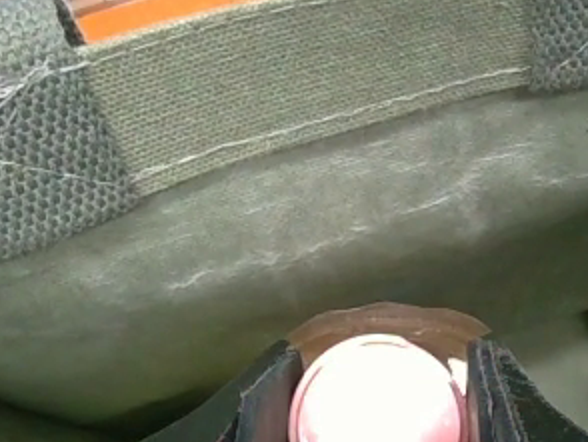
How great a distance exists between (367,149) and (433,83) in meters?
0.018

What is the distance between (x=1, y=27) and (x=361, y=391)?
77 millimetres

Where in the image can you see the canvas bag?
(377, 195)

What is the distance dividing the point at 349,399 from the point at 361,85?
53mm

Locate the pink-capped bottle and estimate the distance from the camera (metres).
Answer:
(379, 433), 0.126 metres

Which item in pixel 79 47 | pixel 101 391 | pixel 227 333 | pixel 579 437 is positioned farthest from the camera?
pixel 101 391

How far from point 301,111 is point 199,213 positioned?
0.028 meters

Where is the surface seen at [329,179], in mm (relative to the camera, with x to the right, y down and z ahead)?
(7, -8, 151)

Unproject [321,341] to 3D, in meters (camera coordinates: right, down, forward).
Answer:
(0.005, 0.022, 0.145)

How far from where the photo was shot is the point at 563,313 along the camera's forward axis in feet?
1.164

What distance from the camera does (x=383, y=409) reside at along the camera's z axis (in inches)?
5.00

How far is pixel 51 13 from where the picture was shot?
4.91 inches

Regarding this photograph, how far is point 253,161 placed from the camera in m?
0.144

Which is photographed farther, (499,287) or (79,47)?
(499,287)

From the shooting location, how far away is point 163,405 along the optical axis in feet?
0.916

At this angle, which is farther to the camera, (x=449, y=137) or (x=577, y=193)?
(x=577, y=193)

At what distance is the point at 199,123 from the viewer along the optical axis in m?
0.135

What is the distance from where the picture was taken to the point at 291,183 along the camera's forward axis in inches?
5.90

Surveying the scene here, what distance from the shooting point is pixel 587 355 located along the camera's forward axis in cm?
37.3
